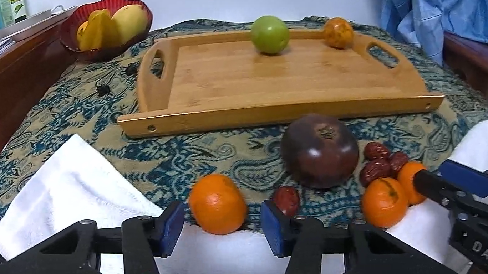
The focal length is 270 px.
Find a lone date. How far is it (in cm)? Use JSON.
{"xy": [286, 198], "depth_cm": 18.7}
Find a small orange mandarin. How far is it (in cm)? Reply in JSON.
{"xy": [217, 203], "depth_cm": 15.7}
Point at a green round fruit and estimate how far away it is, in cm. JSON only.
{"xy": [269, 34], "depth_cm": 35.9}
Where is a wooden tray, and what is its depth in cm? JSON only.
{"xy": [225, 115], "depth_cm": 24.8}
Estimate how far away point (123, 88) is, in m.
0.351
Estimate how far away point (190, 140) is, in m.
0.253
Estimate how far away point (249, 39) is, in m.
0.448
